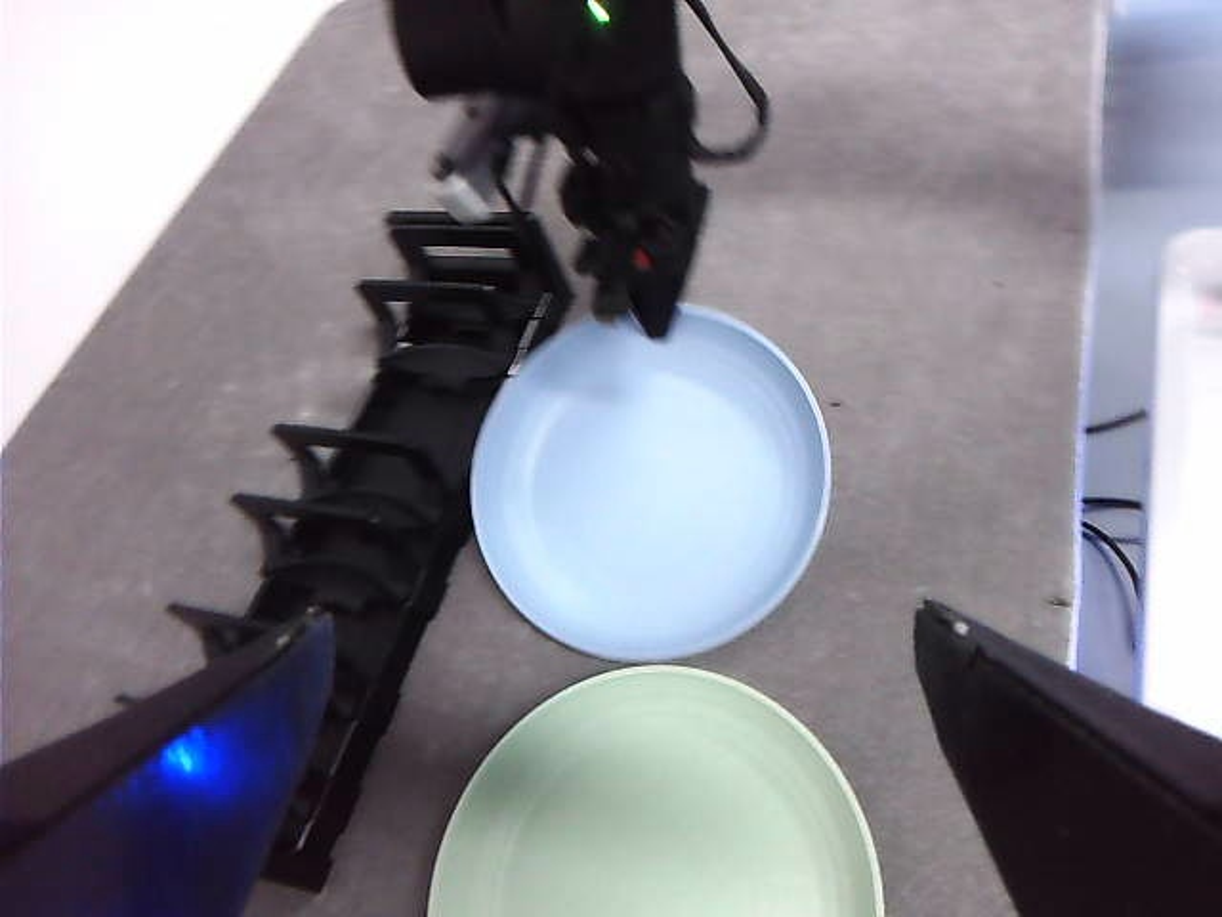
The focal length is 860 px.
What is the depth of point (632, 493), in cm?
51.6
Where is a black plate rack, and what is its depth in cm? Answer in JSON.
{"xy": [358, 549], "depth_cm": 52.3}
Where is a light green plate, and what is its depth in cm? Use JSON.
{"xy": [659, 791], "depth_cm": 41.8}
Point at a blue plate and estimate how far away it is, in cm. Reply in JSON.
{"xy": [652, 476], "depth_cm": 51.9}
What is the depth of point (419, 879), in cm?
43.5
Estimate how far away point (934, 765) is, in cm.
39.6
